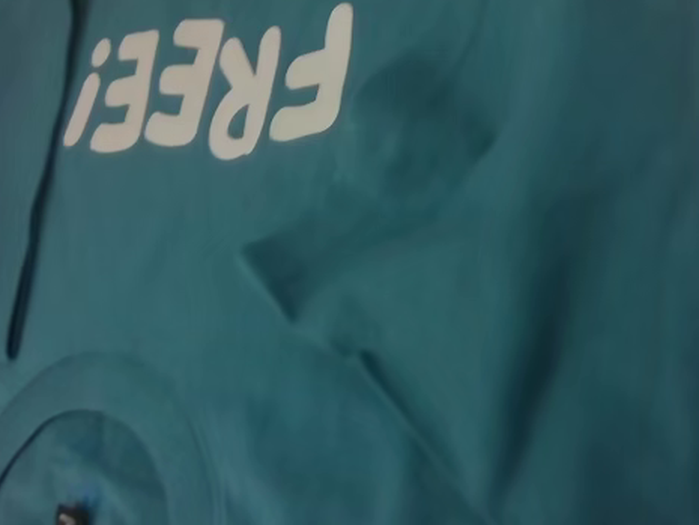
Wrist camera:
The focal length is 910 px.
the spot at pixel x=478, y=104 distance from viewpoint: 10.6 inches
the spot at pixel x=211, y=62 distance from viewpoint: 14.7 inches
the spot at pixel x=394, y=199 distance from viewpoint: 10.9 inches
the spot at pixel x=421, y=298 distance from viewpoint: 9.8 inches
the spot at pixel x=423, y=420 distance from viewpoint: 9.5 inches
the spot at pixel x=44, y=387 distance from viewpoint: 15.4 inches
